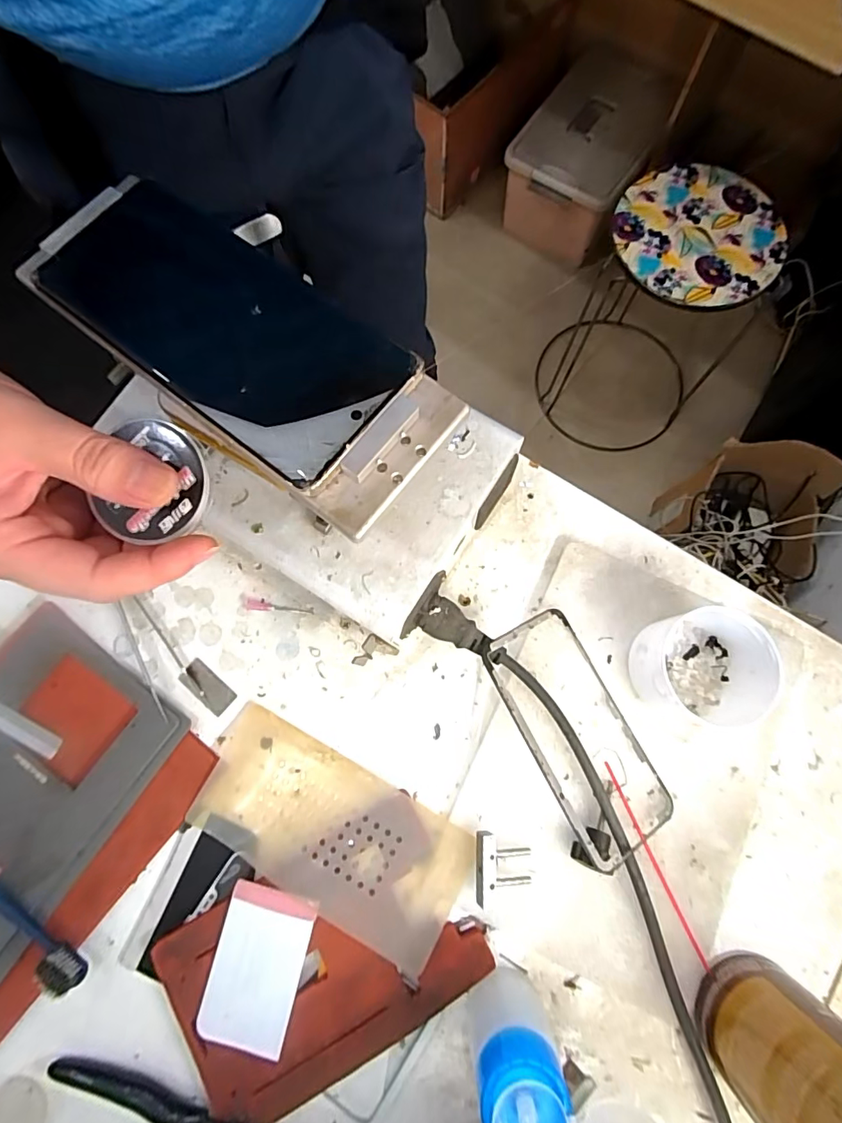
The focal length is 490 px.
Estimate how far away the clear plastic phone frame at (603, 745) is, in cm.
29.8
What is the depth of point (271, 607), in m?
0.33
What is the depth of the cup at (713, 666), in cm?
29.3
